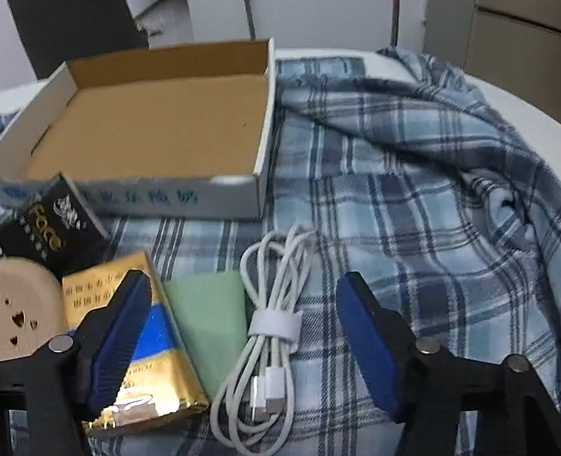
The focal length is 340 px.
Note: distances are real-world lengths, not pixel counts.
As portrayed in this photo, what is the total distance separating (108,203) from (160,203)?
0.129 feet

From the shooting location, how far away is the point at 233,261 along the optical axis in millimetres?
197

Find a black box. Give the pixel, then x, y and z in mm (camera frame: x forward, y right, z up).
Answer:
(52, 229), at (168, -132, -5)

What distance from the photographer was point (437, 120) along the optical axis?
8.48 inches

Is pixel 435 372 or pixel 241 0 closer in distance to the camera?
pixel 435 372

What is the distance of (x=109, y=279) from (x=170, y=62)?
0.814 feet

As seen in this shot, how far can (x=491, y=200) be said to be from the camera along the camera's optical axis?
0.605 feet

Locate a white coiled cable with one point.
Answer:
(269, 338)

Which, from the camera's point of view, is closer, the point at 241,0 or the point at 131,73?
the point at 131,73

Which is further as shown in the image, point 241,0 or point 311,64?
point 241,0

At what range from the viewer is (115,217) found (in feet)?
0.726

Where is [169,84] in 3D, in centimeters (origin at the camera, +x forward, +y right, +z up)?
(32.0, -11.4, 14.9)

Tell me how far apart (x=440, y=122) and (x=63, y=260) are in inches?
10.32

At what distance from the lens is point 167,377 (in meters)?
0.130

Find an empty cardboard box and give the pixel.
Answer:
(152, 127)

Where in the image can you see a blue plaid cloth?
(436, 204)

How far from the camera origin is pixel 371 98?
0.254 meters

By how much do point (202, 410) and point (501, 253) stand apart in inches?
7.14

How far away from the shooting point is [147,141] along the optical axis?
0.875 ft

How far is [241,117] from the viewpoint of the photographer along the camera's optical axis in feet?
0.917

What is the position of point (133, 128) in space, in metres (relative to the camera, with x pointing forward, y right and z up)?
(0.279, -0.133, 0.089)
